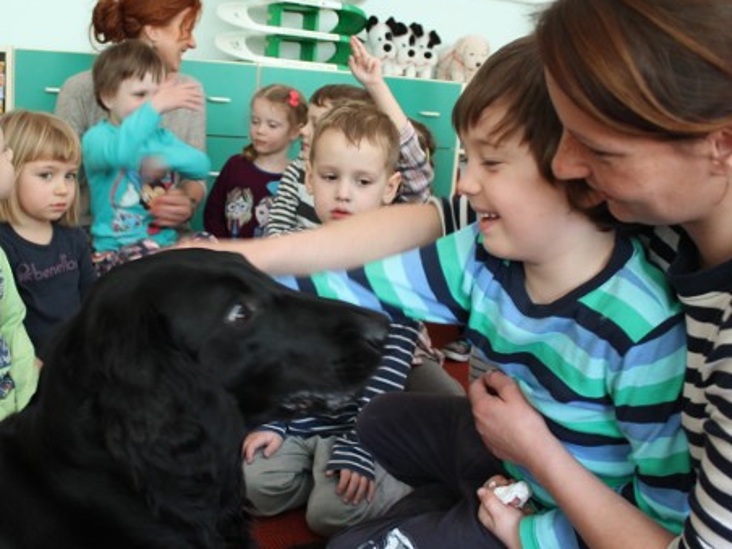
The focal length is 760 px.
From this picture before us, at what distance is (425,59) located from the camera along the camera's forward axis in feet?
14.9

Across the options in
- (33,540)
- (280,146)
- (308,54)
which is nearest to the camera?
(33,540)

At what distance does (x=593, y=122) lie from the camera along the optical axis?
827 mm

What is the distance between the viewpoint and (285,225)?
8.06 feet

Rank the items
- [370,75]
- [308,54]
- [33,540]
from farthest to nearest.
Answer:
[308,54] > [370,75] > [33,540]

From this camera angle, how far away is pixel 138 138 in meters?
2.38

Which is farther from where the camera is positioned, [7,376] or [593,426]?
[7,376]

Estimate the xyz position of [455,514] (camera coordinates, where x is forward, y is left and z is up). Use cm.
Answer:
(119, -14, -37)

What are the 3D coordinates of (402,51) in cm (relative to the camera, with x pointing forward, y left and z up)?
(448, -21, 130)

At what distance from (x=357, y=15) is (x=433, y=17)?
2.96ft

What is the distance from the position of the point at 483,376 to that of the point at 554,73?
53cm

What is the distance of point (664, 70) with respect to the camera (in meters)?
0.76

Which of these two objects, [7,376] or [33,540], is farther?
[7,376]

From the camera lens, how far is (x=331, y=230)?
1.27 m

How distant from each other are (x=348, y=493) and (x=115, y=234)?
1318 mm

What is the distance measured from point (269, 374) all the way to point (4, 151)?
113 centimetres

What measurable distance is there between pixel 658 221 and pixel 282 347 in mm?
482

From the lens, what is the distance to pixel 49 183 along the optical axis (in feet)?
6.70

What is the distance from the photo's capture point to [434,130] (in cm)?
447

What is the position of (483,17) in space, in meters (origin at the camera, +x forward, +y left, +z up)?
(5.04, -0.76, 1.68)

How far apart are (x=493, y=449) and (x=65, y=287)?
1463 millimetres

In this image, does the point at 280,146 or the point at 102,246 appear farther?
the point at 280,146

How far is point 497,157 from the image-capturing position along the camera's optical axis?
1.07m
